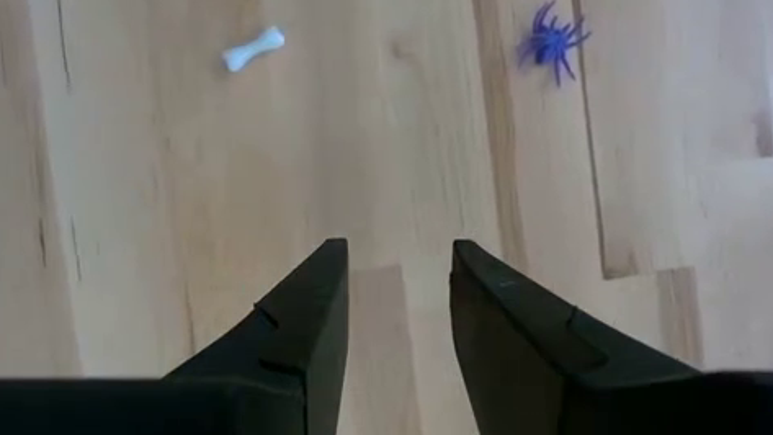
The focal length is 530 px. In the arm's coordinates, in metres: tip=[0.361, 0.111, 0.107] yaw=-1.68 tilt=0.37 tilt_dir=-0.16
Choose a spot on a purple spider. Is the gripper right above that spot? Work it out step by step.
Purple spider: pixel (549, 41)
Going straight down, the gripper lands at: (380, 227)
Gap right in the picture ≈ 0.071 m
Gap up in the picture ≈ 0.077 m
Picture right, in the arm's axes = (cos(yaw), sin(yaw)) = (cos(-1.68), sin(-1.68)) = (-0.109, -0.994)
Picture up, in the arm's axes = (-sin(yaw), cos(yaw)) = (0.994, -0.109)
Move = gap right · picture right + gap up · picture up = 0.071 · (-0.109, -0.994) + 0.077 · (0.994, -0.109) = (0.069, -0.079) m
New position = tip + move = (0.361, 0.111) + (0.069, -0.079) = (0.430, 0.032) m
Length of the move = √(0.069² + (-0.079)²) = 0.105 m
Lined up (within 0.02 m)? 0.105 ≥ 0.02, so no
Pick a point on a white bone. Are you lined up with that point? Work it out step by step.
White bone: pixel (270, 41)
Going straight down, the gripper lands at: (380, 227)
Gap right in the picture ≈ -0.044 m
Gap up in the picture ≈ 0.074 m
Picture right, in the arm's axes = (cos(yaw), sin(yaw)) = (cos(-1.68), sin(-1.68)) = (-0.109, -0.994)
Picture up, in the arm's axes = (-sin(yaw), cos(yaw)) = (0.994, -0.109)
Move = gap right · picture right + gap up · picture up = -0.044 · (-0.109, -0.994) + 0.074 · (0.994, -0.109) = (0.078, 0.036) m
New position = tip + move = (0.361, 0.111) + (0.078, 0.036) = (0.439, 0.147) m
Length of the move = √(0.078² + 0.036²) = 0.086 m
Lined up (within 0.02 m)? 0.086 ≥ 0.02, so no
